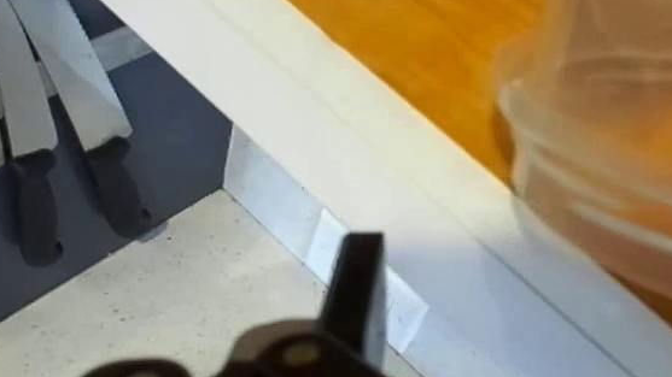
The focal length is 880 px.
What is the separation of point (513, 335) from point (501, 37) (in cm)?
7.1

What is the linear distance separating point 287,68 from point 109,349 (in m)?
0.582

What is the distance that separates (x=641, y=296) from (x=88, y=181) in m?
0.574

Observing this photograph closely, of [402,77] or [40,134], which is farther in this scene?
[40,134]

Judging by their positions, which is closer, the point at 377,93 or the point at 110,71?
the point at 377,93

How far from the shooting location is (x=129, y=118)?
67.0cm

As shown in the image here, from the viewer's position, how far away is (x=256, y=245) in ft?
2.758

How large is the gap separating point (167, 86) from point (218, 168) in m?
0.176

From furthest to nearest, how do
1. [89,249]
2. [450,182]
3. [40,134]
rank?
1. [89,249]
2. [40,134]
3. [450,182]

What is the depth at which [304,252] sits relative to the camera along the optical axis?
2.717ft

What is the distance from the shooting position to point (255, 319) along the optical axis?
792 mm

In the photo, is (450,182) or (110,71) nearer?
(450,182)

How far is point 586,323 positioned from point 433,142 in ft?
0.165

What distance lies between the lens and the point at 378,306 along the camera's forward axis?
0.459 feet

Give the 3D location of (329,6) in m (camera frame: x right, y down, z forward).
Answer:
(-0.001, -0.042, 0.204)

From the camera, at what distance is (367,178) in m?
0.213

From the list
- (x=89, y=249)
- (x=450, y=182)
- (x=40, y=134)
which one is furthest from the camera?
(x=89, y=249)

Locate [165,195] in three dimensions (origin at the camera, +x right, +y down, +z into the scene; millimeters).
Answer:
(-146, 6, 801)

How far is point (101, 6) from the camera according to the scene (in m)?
0.566

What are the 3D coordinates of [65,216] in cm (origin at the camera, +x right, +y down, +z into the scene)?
(-20.0, 2.0, 69.8)

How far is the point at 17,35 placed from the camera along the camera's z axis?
0.529 m

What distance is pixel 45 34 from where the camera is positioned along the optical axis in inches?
21.46

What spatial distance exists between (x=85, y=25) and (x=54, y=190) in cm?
14.5
